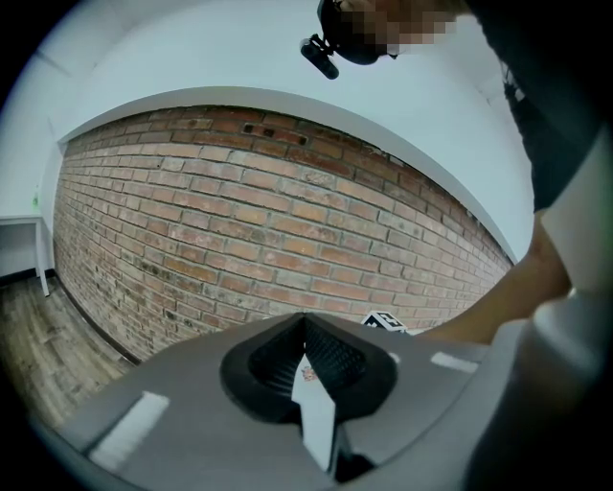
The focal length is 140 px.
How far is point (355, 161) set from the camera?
462 millimetres

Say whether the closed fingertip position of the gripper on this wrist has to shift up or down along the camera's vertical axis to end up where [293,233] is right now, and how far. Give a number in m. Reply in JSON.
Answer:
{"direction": "up", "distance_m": 0.092}

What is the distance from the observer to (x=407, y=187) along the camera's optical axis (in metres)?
0.497

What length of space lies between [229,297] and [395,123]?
791 mm

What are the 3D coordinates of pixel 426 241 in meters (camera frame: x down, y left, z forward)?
(-0.019, -0.535, 0.539)

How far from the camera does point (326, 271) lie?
0.496 m

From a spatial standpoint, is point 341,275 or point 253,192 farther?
point 341,275

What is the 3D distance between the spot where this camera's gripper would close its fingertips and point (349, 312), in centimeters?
49.3

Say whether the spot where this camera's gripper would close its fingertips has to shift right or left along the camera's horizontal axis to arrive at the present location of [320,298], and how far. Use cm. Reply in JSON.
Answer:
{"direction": "right", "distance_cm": 4.2}

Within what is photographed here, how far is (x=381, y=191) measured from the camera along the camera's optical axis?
486 millimetres

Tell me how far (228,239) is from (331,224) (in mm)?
347

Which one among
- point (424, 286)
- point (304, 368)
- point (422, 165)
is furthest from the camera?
point (424, 286)

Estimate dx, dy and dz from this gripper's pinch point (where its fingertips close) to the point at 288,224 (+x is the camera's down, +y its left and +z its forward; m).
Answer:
(-0.120, 0.066, 0.352)

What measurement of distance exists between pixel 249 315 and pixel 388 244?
0.587 metres

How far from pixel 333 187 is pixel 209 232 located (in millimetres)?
448

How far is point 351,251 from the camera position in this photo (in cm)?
49.9

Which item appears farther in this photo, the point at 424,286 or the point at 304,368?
the point at 424,286

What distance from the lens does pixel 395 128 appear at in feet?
1.056

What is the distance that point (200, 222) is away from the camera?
424 millimetres

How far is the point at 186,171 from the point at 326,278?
63.4cm

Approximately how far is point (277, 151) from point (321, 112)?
7.23 inches

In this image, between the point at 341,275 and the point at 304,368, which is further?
the point at 341,275

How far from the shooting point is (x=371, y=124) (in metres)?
0.326

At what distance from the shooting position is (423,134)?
0.335m

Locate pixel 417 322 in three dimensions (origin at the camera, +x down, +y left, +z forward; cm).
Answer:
(40.1, -57.3, 59.3)

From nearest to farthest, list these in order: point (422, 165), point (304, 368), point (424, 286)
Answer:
point (304, 368), point (422, 165), point (424, 286)

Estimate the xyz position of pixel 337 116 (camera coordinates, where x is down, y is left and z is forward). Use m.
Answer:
(-0.377, -0.090, 0.336)
